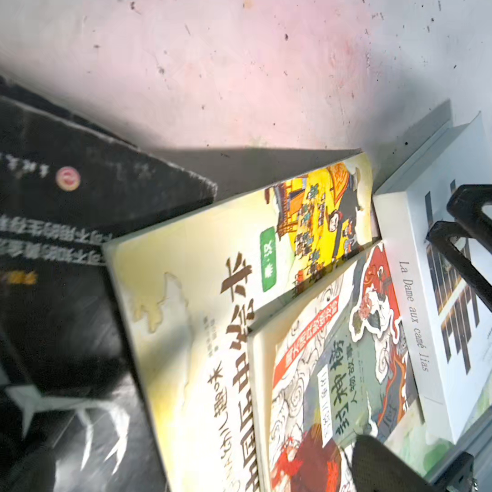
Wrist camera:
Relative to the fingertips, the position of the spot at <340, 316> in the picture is higher.
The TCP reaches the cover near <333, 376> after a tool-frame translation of 8.8 cm right, 6.8 cm down and 9.2 cm forward.
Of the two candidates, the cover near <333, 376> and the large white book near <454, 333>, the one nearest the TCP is the cover.
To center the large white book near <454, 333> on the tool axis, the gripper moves 24.7 cm right and 10.0 cm down.
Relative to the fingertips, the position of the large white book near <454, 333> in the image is higher.
